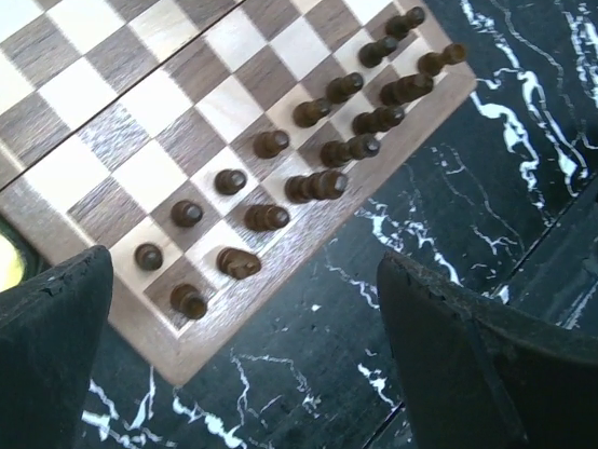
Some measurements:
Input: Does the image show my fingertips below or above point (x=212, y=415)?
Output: Above.
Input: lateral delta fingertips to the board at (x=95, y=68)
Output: 8.2 centimetres left.
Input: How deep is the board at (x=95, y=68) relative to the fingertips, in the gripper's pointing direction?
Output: ~13.5 centimetres.
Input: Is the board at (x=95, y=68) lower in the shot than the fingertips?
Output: No.
